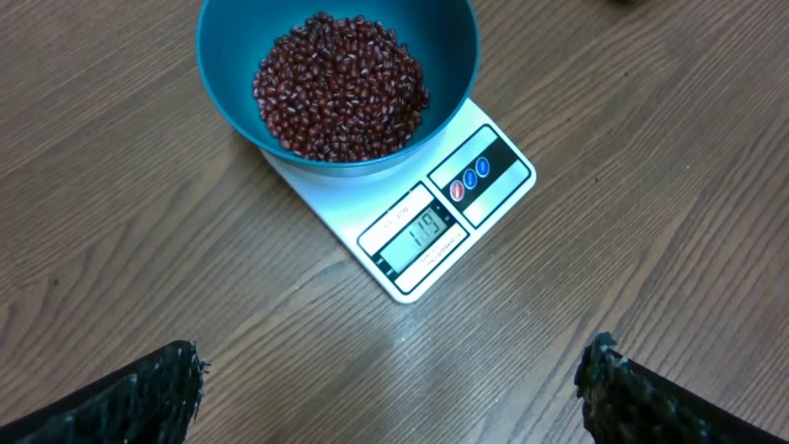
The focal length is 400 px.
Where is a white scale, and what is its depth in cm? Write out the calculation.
Location: (409, 215)
Endpoints: (334, 232), (475, 103)
Apparent size = sqrt((475 - 334)^2 + (232 - 103)^2) = 191 px
Actual size: about 15.1 cm
Distance from the camera = focal length * actual size / apparent size = 400 * 15.1 / 191 = 31.6 cm
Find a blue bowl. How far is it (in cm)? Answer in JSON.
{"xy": [242, 24], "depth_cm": 26.5}
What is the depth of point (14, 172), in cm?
30.4
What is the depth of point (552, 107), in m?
0.350
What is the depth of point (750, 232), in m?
0.334
